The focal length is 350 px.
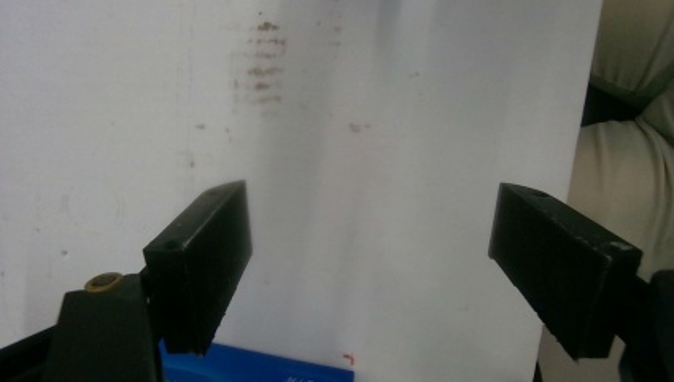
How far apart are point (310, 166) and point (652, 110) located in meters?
0.399

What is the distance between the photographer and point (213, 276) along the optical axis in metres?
0.081

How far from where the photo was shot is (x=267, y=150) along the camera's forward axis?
27.6 cm

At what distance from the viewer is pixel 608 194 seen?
1.174 feet

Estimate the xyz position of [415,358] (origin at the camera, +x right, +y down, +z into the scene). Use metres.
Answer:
(0.064, 0.136, 0.280)

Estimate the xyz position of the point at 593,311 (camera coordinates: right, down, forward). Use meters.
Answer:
(0.051, 0.024, 0.068)

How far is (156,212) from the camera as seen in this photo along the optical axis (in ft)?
0.960

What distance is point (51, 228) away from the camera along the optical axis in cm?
30.6

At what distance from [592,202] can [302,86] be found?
32.2cm

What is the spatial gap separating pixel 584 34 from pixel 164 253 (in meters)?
0.296

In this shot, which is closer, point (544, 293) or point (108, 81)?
point (544, 293)

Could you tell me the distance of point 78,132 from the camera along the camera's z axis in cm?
29.3

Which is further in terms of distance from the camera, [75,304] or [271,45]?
[271,45]

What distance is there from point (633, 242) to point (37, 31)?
59.1 centimetres

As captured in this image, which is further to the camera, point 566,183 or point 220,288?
point 566,183

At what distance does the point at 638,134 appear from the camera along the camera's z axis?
14.94 inches

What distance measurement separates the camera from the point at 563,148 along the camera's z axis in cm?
25.0

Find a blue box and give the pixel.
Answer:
[253, 371]
